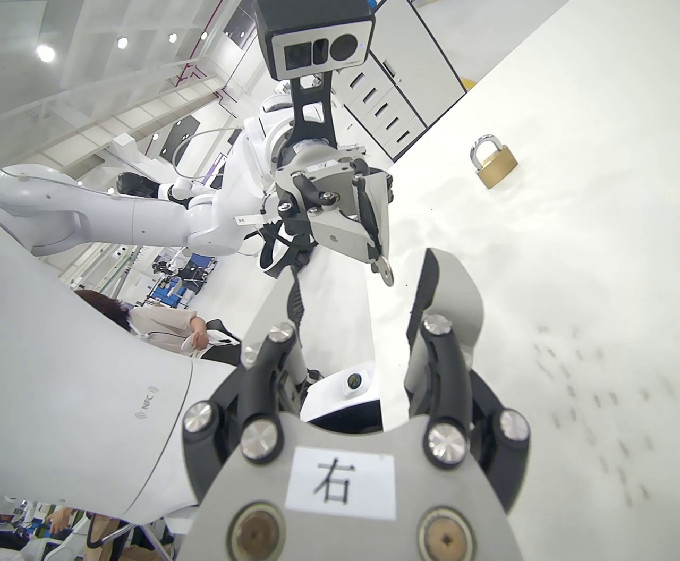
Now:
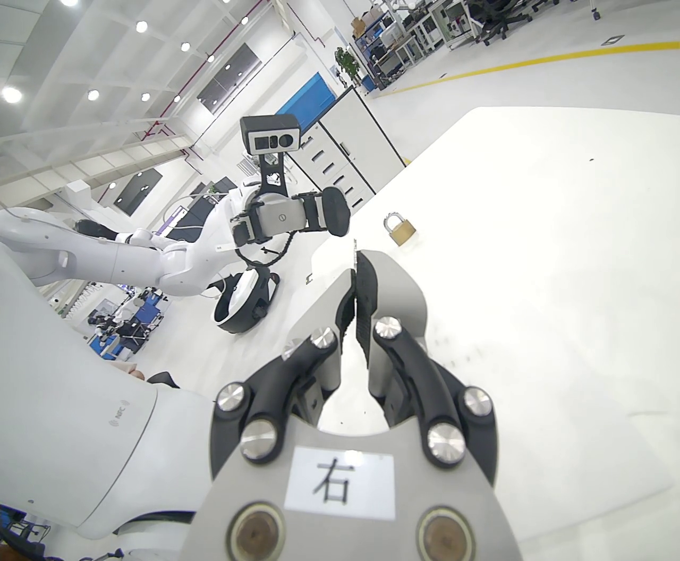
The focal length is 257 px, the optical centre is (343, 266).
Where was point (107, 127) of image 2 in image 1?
[140, 76]
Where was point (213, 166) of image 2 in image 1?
[247, 107]
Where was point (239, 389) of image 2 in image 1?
on the gripper
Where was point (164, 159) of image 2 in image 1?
[200, 104]
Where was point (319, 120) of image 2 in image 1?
hidden
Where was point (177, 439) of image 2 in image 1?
hidden
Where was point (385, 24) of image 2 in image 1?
out of view
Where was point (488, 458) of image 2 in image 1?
on the gripper
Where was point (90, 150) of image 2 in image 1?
[128, 103]
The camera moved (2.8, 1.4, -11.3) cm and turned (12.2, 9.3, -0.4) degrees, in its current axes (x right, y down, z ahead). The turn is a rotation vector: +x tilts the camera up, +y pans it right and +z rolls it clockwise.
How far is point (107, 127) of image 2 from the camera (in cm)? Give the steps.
In image 1: (140, 76)
Lens distortion: too large to triangulate
Estimated depth ≈ 419.0 cm
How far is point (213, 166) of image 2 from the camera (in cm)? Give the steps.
In image 1: (247, 107)
Lens distortion: small
With the camera's turn undone = (247, 107) rotated by (-12.2, -9.3, 0.4) degrees = (210, 166)
Shift in x = 210 − 213 = -3 px, too small to triangulate
Estimated depth ≈ 573.0 cm
